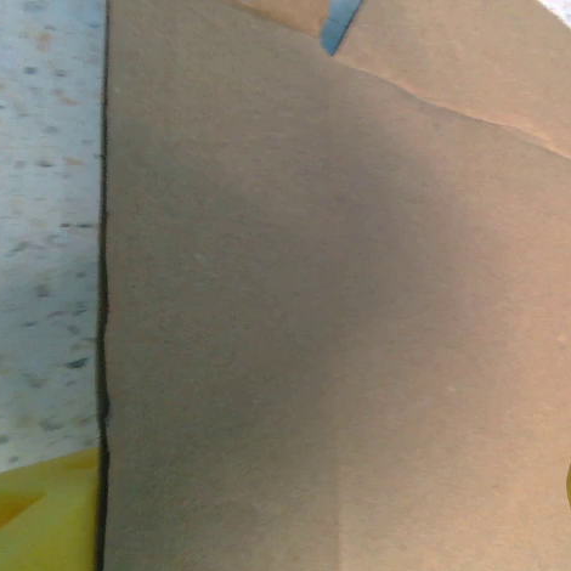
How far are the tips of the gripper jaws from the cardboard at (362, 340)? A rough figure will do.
That's about 3 inches.
